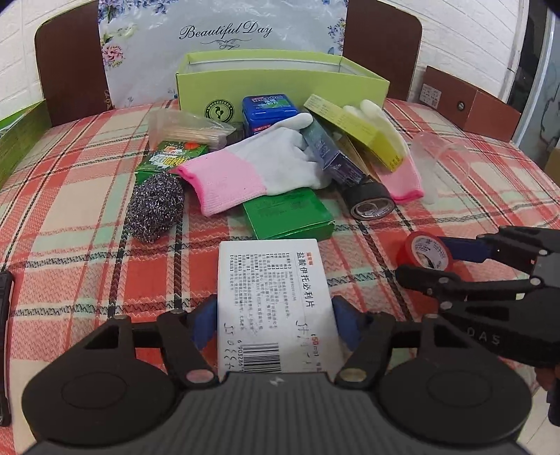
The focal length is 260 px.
<question>Is point (161, 173) nearer than 20 inches to the camera or not?</question>
<answer>yes</answer>
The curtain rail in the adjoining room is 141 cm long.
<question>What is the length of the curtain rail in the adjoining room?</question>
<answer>141 cm</answer>
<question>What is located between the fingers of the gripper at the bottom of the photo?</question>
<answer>A white package with a barcode</answer>
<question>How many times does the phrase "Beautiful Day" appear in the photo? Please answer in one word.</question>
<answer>One</answer>
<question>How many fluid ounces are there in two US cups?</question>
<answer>There are 16 US fluid ounces in two US cups.</answer>
<question>What's the camera depth reading for the checked tablecloth at (70, 210)?</question>
<answer>approximately 8.0 inches</answer>
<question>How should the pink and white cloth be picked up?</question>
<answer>Pinch a raised fold of the fabric and lift it slowly so that it does not drag other items along.</answer>
<question>I'd like to know the distance between point (161, 173) and the checked tablecloth at (70, 210).</question>
<answer>approximately 4.6 inches</answer>
